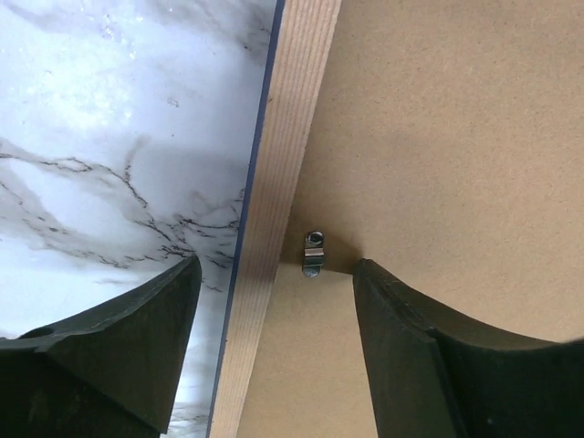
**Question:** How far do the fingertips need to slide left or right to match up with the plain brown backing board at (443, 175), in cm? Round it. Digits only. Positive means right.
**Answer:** 6

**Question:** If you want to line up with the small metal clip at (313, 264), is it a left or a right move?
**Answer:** right

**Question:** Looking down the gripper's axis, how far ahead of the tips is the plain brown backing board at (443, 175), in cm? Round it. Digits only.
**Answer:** 2

